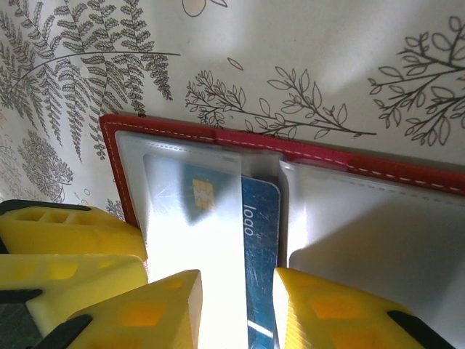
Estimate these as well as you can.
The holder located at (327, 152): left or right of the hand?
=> That's right.
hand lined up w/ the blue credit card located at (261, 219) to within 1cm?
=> no
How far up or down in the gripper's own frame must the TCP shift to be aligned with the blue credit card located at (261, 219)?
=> It's 2.1cm up.
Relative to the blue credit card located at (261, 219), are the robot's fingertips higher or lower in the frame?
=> In the frame, the robot's fingertips appear lower than the blue credit card located at (261, 219).
